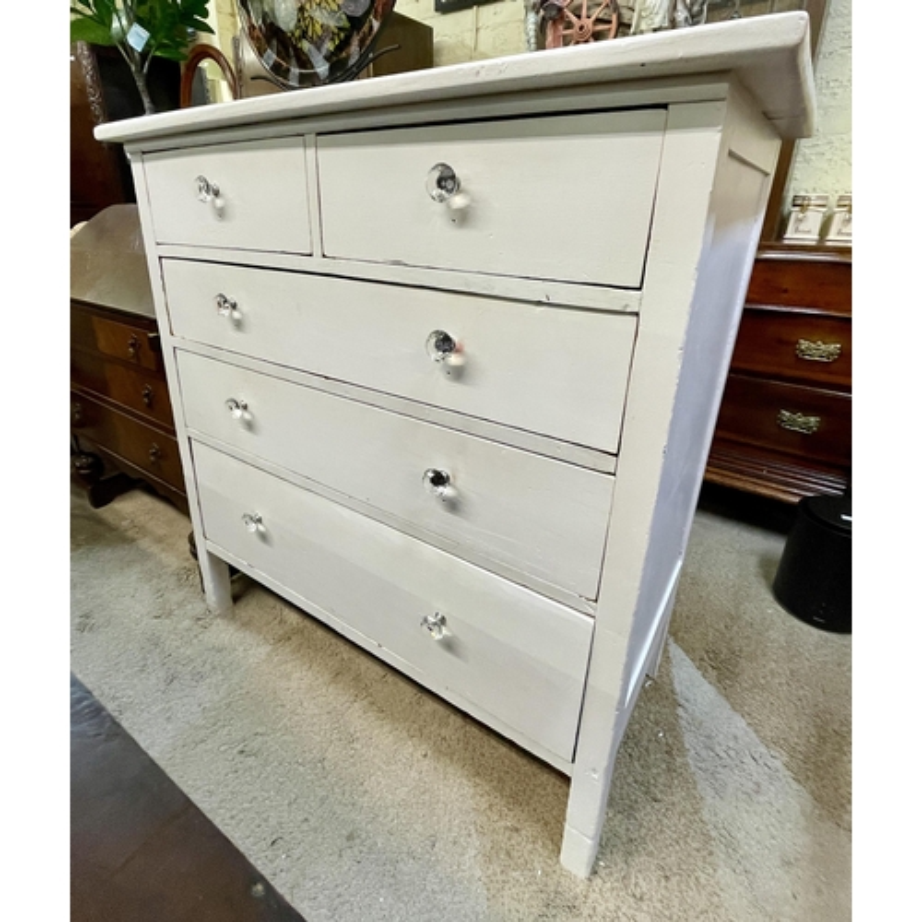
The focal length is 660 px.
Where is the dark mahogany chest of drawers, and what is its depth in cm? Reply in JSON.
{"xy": [118, 367], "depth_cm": 194.8}
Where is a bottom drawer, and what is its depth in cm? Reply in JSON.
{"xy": [402, 594], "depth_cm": 125.0}
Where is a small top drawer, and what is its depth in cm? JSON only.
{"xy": [498, 194], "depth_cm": 88.0}
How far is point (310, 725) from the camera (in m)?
1.466
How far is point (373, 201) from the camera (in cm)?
99.5
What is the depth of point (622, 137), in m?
0.789
